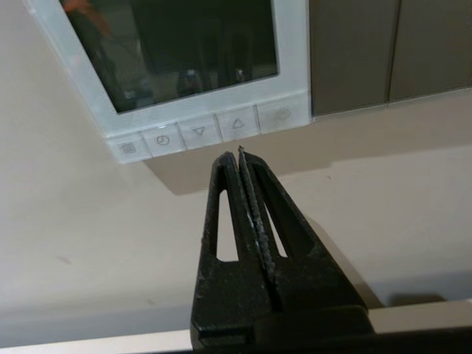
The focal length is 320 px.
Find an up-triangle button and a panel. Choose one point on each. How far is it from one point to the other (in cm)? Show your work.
Up-triangle button: pixel (237, 124), depth ≈ 12.6 cm
Panel: pixel (291, 49), depth ≈ 10.6 cm
Gap across the image ≈ 2.7 cm
Depth gap = 12.6 − 10.6 = 2.0 cm
Straight-line distance = √(gap across the image² + depth gap²) = √(2.7² + 2.0²) = 3.4 cm
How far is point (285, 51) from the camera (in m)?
0.106
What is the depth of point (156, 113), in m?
0.123
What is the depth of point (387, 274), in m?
0.243
